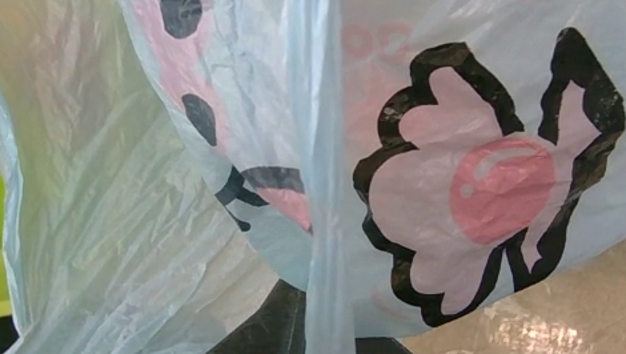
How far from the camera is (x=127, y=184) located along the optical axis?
0.213 m

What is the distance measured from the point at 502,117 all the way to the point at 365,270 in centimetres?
3.1

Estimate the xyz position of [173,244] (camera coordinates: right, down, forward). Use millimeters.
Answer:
(-51, 25, 212)

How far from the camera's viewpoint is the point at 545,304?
0.273 m

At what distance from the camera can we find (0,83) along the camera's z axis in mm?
194

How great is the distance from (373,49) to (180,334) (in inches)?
5.87

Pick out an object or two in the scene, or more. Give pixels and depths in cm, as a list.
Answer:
- plastic bag [493, 55]: 8.3 cm

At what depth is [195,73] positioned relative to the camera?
9.1 centimetres

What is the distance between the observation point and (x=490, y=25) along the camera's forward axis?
3.20 inches

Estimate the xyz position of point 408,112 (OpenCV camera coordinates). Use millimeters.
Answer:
(13, -9, 82)

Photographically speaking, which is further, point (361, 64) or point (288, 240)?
point (288, 240)

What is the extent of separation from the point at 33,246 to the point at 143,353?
2.05 inches

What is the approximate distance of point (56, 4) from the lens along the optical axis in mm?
203

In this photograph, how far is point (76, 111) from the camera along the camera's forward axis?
20.7 centimetres

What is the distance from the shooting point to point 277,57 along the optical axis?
3.06 inches

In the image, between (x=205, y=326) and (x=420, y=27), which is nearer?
(x=420, y=27)

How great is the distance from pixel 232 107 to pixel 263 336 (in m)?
0.037
